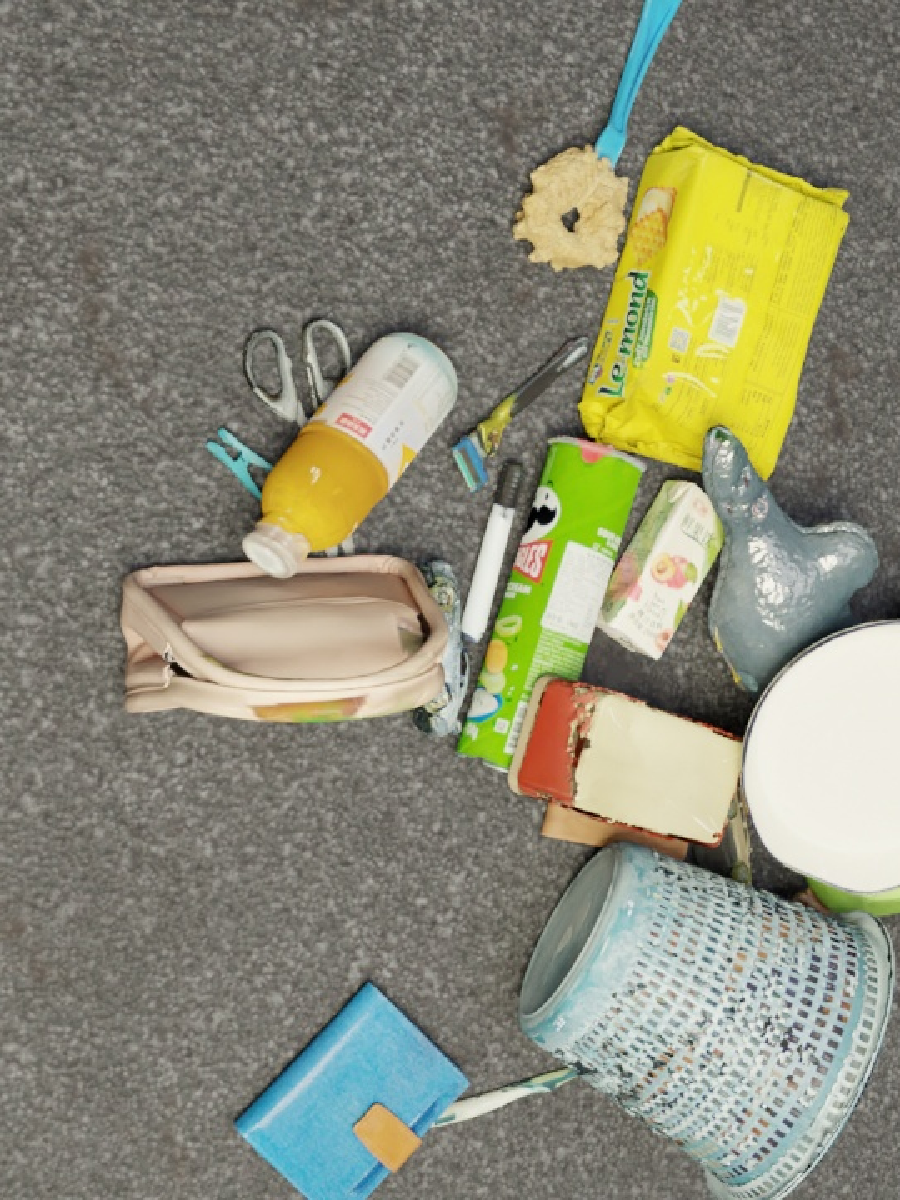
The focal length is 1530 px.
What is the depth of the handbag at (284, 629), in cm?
91.6
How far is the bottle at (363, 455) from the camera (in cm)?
98.4
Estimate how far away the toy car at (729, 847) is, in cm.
115.1
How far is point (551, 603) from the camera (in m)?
1.032
